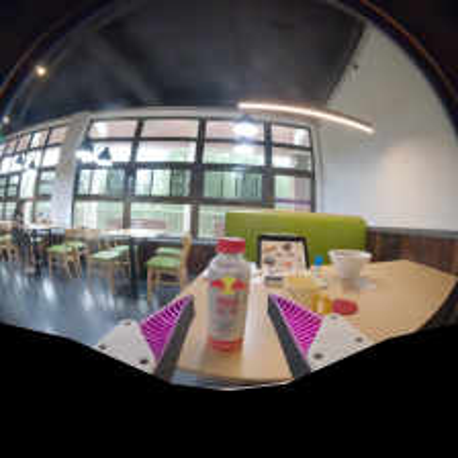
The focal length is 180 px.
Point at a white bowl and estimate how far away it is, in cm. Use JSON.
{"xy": [348, 264], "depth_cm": 57.7}
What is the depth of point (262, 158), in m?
3.246
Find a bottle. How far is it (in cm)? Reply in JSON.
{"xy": [227, 299], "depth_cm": 24.4}
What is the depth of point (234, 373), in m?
0.198
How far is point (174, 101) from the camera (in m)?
2.758
